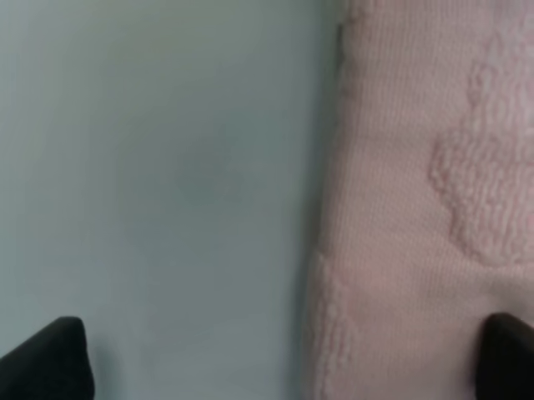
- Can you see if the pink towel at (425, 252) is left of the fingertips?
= no
